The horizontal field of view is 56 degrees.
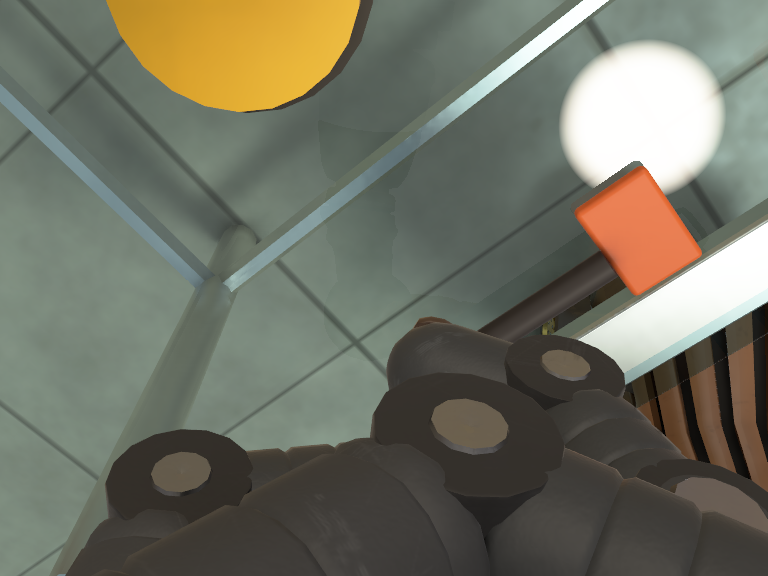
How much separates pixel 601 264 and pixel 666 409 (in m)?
0.638

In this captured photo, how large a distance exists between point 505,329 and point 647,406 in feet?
2.125

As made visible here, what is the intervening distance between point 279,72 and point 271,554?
10.59 inches

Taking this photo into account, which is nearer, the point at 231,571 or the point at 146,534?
the point at 231,571

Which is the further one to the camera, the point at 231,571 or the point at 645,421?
the point at 645,421

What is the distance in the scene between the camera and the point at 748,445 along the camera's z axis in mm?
879

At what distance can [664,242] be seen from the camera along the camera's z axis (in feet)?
1.184

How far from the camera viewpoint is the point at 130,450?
9.1cm

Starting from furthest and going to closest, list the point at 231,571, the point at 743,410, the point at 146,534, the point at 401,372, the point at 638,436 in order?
1. the point at 743,410
2. the point at 401,372
3. the point at 638,436
4. the point at 146,534
5. the point at 231,571

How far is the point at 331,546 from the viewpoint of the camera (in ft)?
0.169

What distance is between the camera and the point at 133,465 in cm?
8.9

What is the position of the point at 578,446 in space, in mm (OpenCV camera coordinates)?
(28, 22, 103)

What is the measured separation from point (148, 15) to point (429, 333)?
22.2 cm

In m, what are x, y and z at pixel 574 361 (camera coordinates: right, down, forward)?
(0.031, 0.012, 0.117)

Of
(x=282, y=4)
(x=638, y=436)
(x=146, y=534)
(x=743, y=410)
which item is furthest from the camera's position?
(x=743, y=410)

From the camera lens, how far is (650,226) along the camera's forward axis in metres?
0.357

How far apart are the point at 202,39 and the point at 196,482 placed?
9.51 inches

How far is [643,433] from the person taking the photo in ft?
0.336

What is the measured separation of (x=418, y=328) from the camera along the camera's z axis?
0.127m

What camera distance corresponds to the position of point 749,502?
90mm

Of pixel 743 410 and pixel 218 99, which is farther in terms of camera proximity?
pixel 743 410

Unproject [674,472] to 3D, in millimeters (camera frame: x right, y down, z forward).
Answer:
(38, 24, 95)
